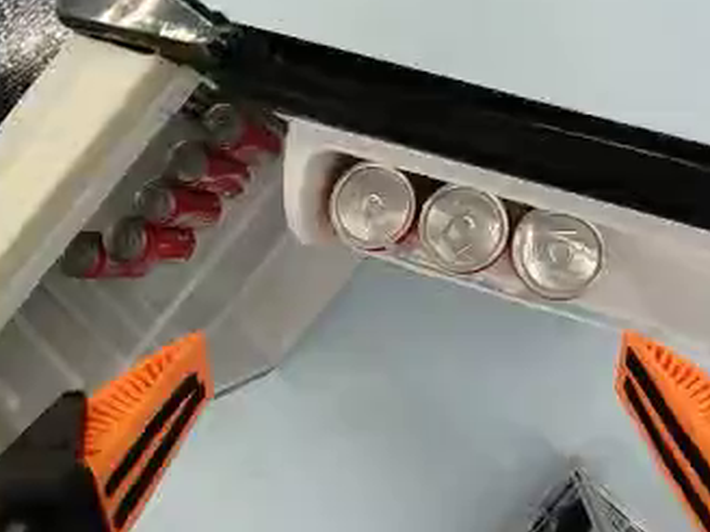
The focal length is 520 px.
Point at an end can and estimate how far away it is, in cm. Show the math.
Location: (559, 254)
Endpoints: (511, 241), (599, 270)
Apparent size = √((599 − 511)² + (270 − 241)²) = 93 px
Real size ≈ 5.4 cm
Depth = focal length × real size ÷ apparent size = 520 × 5.4 ÷ 93 = 30.2 cm
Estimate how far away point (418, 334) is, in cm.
101.8
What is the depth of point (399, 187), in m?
0.323
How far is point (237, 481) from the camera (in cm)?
104.2
